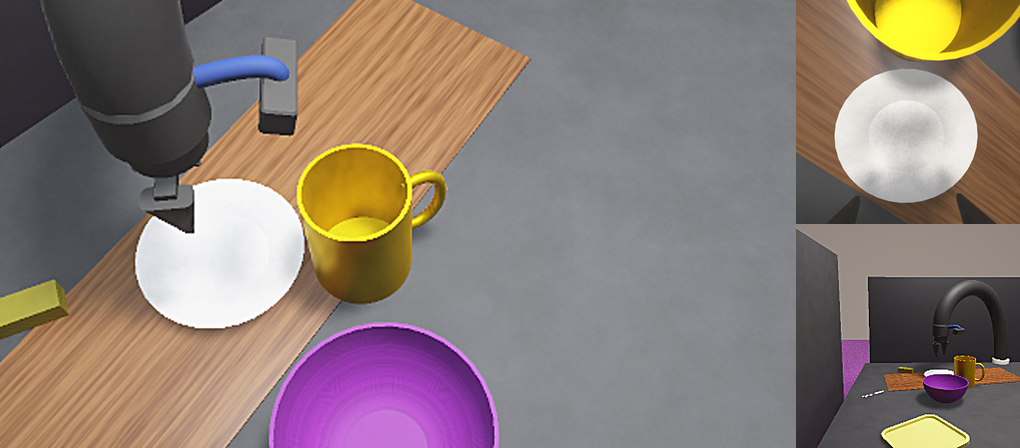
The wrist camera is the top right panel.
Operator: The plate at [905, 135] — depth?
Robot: roughly 21.3 centimetres
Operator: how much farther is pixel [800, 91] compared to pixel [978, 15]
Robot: roughly 6.3 centimetres
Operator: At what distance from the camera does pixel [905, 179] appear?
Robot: roughly 22.1 centimetres
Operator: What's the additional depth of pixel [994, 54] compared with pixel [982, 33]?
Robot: roughly 9.3 centimetres
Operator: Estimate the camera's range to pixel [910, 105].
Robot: roughly 20.5 centimetres
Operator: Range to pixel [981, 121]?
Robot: roughly 21.6 centimetres
